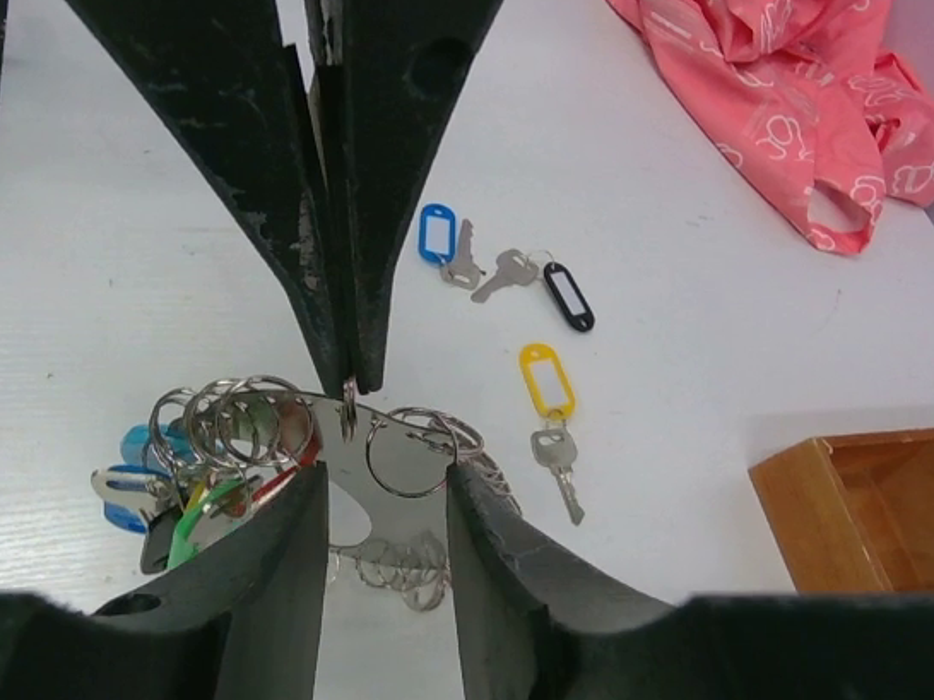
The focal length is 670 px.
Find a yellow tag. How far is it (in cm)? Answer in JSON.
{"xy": [546, 380], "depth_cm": 37.3}
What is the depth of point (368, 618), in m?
0.292
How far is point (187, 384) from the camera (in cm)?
32.0
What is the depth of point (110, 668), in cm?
3.9
